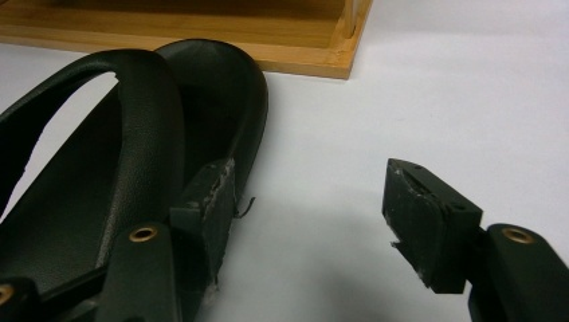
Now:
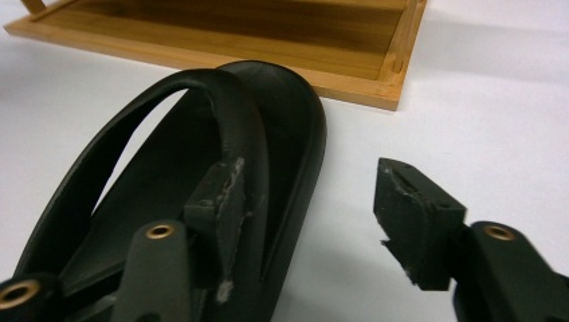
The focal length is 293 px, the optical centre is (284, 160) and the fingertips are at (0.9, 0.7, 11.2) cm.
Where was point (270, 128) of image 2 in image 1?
[206, 109]
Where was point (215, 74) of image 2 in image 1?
[128, 53]
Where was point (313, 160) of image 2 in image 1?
[249, 140]
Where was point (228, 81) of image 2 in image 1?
[142, 59]
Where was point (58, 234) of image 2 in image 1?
out of view
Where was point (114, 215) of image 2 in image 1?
[30, 219]
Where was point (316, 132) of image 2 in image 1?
[254, 109]
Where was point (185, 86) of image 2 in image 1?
[97, 69]
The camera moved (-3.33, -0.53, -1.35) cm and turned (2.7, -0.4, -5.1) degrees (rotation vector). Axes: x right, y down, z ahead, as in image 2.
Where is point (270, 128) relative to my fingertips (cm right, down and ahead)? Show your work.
In image 1: (206, 109)
Lens distortion: small
Corrected for the turn = (206, 109) rotated by (-2.7, 0.4, 5.1) degrees = (213, 117)
Shift in x = 213 − 270 = -57 px
Pixels from centre = 213 − 284 = -71 px
Depth = (focal length × move right − pixels from centre × move ahead) / shift = (293 × (-3.33) − (-71) × (-1.35)) / (-57) = (-975.69 − 95.85) / (-57) = -1071.54 / (-57) = 18.8 cm
Right of the camera = (x − centre x) × depth / focal length = (270 − 284) × 18.8 / 293 = -0.9 cm
Down from the camera = (y − centre y) × depth / focal length = (128 − 160) × 18.8 / 293 = -2.1 cm
Offset = (right, down, depth) − fingertips = (-0.9, -2.1, 18.8) − (0.9, 0.7, 11.2) = (-1.8, -2.8, 7.6) cm
Would the fingertips close on that exact spot? no
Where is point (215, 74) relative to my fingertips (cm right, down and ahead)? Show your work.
In image 1: (128, 53)
Lens distortion: small
Corrected for the turn = (128, 53) rotated by (-2.7, 0.4, 5.1) degrees = (143, 56)
Shift in x = 143 − 215 = -72 px
Pixels from centre = 143 − 284 = -141 px
Depth = (focal length × move right − pixels from centre × move ahead) / shift = (293 × (-3.33) − (-141) × (-1.35)) / (-72) = (-975.69 − 190.35) / (-72) = -1166.04 / (-72) = 16.2 cm
Right of the camera = (x − centre x) × depth / focal length = (215 − 284) × 16.2 / 293 = -3.8 cm
Down from the camera = (y − centre y) × depth / focal length = (74 − 160) × 16.2 / 293 = -4.8 cm
Offset = (right, down, depth) − fingertips = (-3.8, -4.8, 16.2) − (0.9, 0.7, 11.2) = (-4.7, -5.5, 5.0) cm
Would the fingertips close on that exact spot? no
